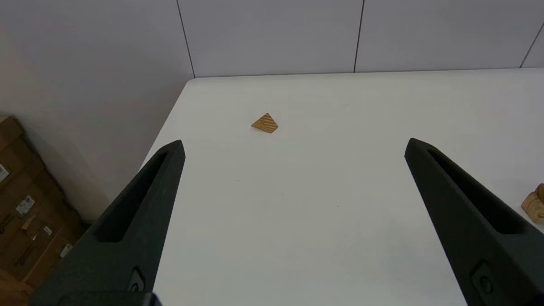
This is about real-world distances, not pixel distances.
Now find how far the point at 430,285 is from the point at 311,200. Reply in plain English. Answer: About 176 mm, straight-line.
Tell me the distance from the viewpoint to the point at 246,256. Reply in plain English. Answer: Somewhere near 356 mm.
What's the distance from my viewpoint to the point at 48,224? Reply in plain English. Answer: About 1061 mm.
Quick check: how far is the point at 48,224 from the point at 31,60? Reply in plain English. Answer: 612 mm or so.
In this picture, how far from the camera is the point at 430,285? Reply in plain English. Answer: Maybe 317 mm.
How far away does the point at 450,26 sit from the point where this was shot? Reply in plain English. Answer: About 652 mm from the camera.
